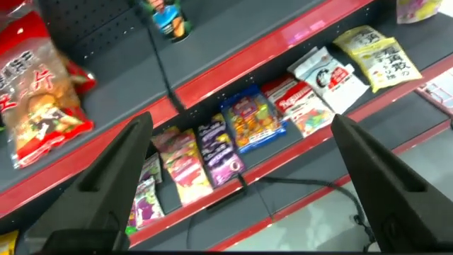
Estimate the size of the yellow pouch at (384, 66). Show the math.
Actual size ≈ 13.4 cm
Endpoints: (367, 77), (405, 54)
Size in pixels = √((405 − 367)² + (77 − 54)²) = 44 px
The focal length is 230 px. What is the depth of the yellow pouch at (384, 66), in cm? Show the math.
Depth = focal length × actual size / size in pixels = 230 × 13.4 / 44 = 70.0 cm
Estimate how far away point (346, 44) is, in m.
0.84
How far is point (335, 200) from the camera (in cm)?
107.6
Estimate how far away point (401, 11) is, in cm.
80.2
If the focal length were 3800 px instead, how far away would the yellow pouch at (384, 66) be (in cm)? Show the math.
Depth = focal length × actual size / size in pixels = 3800 × 13.4 / 44 = 1157.3 cm
